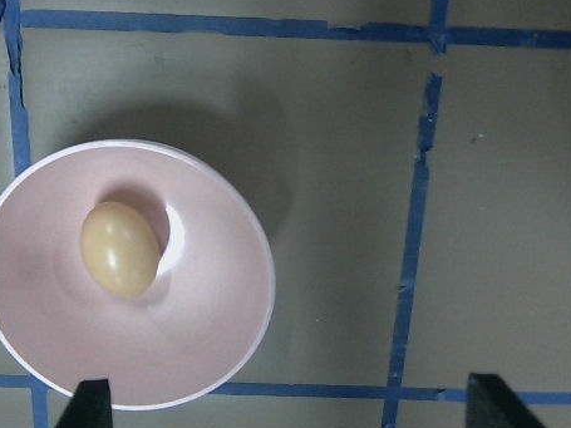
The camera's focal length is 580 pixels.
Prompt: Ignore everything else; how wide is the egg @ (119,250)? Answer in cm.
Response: 5.1 cm.

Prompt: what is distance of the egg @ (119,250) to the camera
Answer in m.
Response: 0.322 m.

